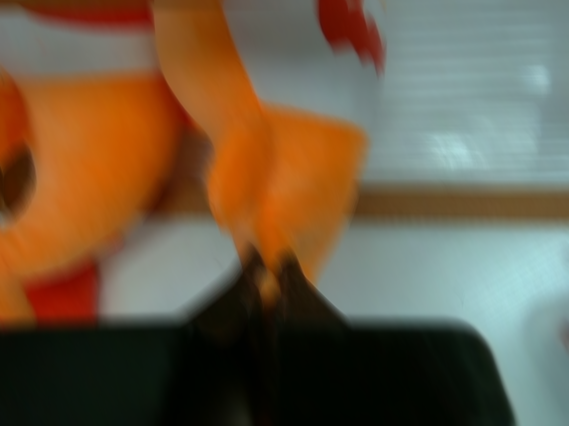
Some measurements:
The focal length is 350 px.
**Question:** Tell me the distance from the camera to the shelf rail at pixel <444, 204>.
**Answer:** The shelf rail at pixel <444, 204> appears at a camera distance of 0.196 m.

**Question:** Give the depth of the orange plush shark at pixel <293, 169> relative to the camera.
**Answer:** The orange plush shark at pixel <293, 169> appears at a camera distance of 0.130 m.

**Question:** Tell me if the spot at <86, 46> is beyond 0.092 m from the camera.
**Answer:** yes

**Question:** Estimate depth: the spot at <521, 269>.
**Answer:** The camera depth at the spot at <521, 269> is 0.212 m.

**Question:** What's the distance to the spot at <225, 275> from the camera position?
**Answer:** Looking through the camera, the spot at <225, 275> is about 0.226 m away.

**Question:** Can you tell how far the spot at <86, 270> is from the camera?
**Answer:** The z-distance from the camera to the spot at <86, 270> is 0.216 m.

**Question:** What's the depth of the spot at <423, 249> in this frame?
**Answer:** The spot at <423, 249> appears at a camera distance of 0.217 m.

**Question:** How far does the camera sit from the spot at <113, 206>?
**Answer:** The camera is separated from the spot at <113, 206> by 0.155 m.

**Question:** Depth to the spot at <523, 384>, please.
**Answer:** The spot at <523, 384> is at a depth of 0.206 m.

